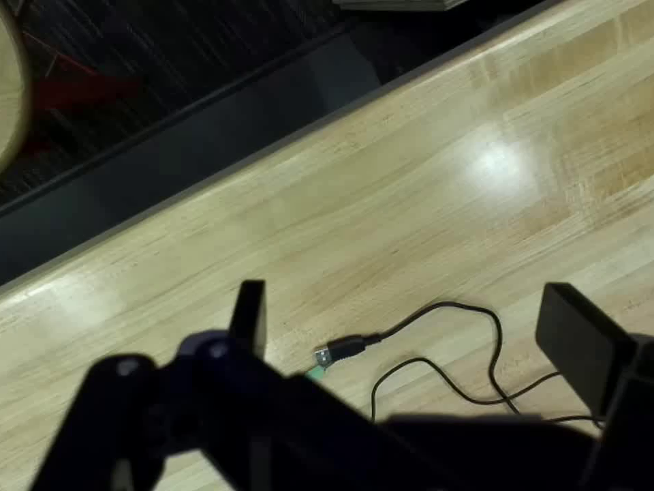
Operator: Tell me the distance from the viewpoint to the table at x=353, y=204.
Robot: 377 mm
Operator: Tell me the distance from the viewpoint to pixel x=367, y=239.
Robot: 390 mm
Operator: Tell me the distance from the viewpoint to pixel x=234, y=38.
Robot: 1214 mm
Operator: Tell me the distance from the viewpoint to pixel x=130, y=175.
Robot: 1290 mm
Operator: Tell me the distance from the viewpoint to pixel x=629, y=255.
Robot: 438 mm
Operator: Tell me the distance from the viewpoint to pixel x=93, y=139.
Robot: 1245 mm
